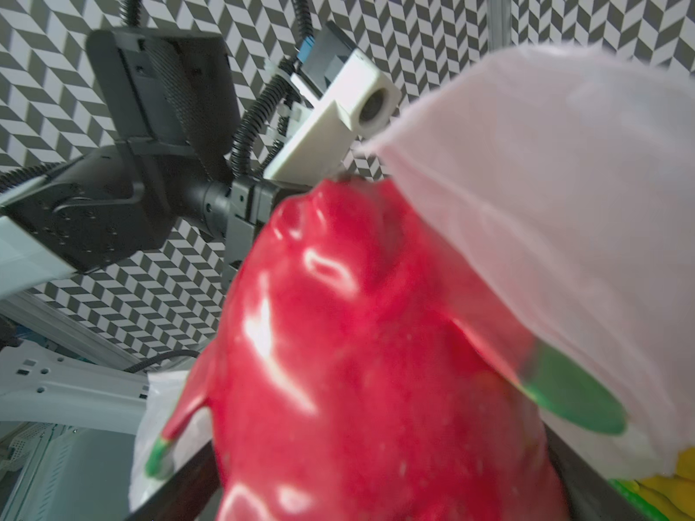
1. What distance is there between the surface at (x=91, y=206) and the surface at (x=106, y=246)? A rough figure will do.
From the surface at (x=91, y=206) to the surface at (x=106, y=246) it is 3 cm.
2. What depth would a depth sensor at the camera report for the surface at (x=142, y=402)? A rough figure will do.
The camera is separated from the surface at (x=142, y=402) by 36 cm.
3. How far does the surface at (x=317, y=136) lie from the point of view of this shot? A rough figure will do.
The camera depth at the surface at (x=317, y=136) is 16 cm.
